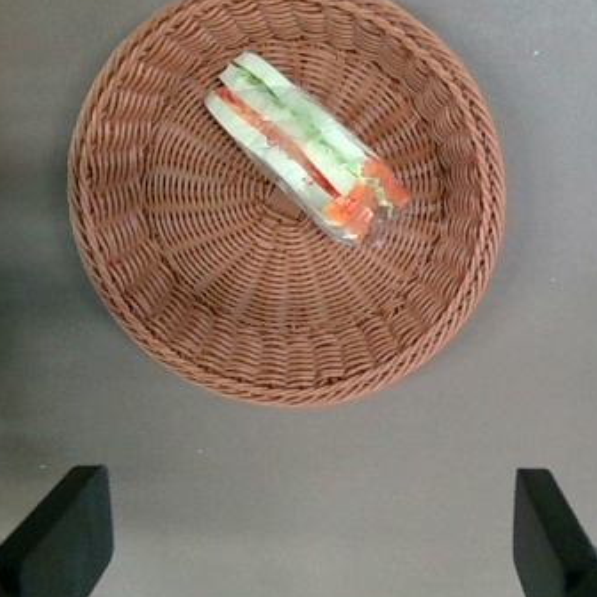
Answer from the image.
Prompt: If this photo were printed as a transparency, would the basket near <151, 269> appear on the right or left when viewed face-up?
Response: left

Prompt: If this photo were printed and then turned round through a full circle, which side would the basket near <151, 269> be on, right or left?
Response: left

